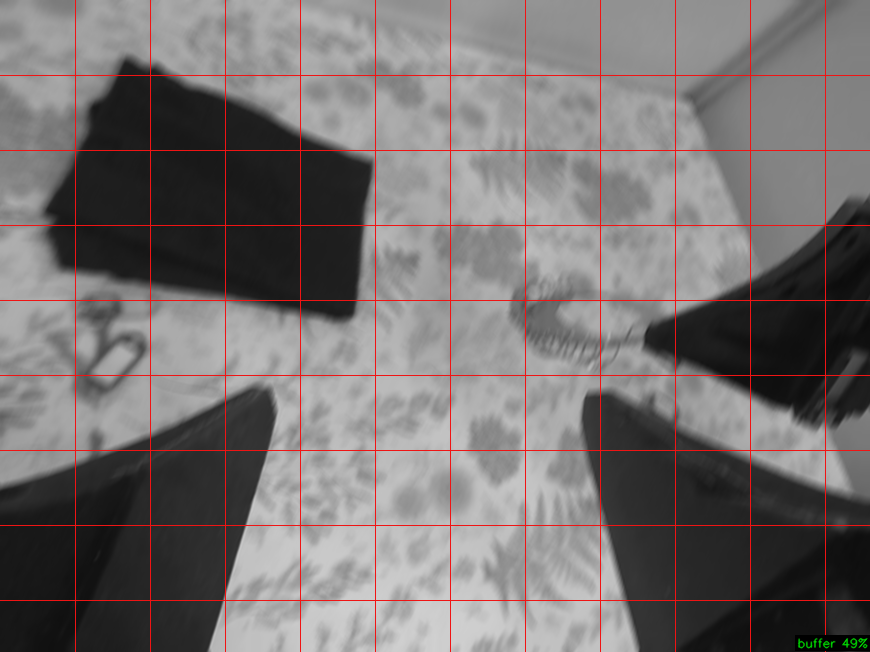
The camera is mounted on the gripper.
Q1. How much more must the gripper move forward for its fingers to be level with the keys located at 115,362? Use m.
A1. Approximately 0.136 meters

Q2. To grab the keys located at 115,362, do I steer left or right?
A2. Left

